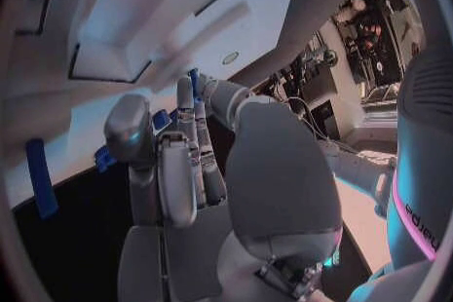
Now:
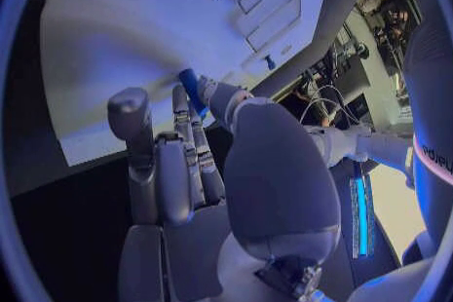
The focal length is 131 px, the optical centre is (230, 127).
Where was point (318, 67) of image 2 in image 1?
[284, 72]
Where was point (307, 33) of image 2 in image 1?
[268, 34]
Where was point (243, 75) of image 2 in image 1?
[161, 98]
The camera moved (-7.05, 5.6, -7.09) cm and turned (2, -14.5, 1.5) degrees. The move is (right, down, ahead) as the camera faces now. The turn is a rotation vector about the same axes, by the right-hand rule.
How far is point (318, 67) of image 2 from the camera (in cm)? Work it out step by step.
In image 1: (284, 72)
Lens distortion: too large to triangulate
Estimated depth ≈ 67.0 cm
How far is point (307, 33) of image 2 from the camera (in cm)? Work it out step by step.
In image 1: (268, 34)
Lens distortion: too large to triangulate
Estimated depth ≈ 21.7 cm
